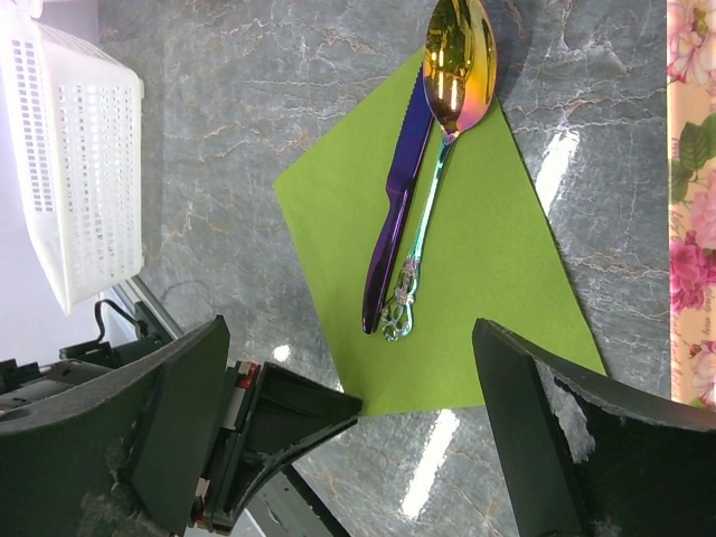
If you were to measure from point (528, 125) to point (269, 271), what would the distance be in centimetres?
25.8

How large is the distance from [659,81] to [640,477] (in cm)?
16.9

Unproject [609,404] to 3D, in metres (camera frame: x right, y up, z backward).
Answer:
(0.045, -0.024, -0.076)

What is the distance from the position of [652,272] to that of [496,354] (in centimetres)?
10.7

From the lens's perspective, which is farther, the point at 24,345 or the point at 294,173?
the point at 24,345

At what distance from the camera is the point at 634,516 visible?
0.221 feet

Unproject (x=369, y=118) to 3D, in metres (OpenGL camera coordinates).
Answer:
(0.009, 0.096, -0.278)

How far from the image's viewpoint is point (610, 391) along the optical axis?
8.5cm

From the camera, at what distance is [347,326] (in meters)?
0.333

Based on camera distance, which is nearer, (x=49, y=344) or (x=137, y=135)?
(x=137, y=135)

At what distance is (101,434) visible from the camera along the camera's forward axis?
0.075 metres

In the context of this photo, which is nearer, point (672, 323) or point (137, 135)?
point (672, 323)

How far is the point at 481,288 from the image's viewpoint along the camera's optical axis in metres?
0.245

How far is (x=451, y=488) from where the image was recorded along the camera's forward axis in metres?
0.292

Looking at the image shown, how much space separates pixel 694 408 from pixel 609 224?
138mm

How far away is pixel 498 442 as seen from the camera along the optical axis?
0.126m

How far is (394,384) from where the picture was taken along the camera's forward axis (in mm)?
310

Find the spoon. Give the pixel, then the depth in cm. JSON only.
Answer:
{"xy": [457, 62], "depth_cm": 20.0}
